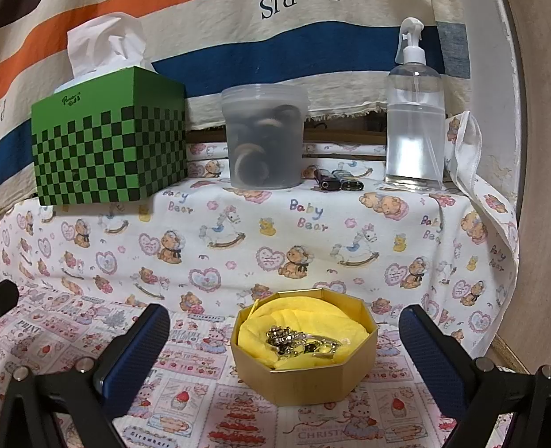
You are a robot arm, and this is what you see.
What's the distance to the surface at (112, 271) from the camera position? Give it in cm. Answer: The camera is 28.6 centimeters from the surface at (112, 271).
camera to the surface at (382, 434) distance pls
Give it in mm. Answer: I'd say 139 millimeters.
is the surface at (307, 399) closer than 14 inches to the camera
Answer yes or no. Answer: Yes
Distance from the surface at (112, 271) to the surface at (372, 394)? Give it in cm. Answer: Best guess: 30.9 centimeters.
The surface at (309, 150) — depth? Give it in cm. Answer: Maybe 34.0 centimeters.
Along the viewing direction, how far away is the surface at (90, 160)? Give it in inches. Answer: The depth is 8.9 inches.
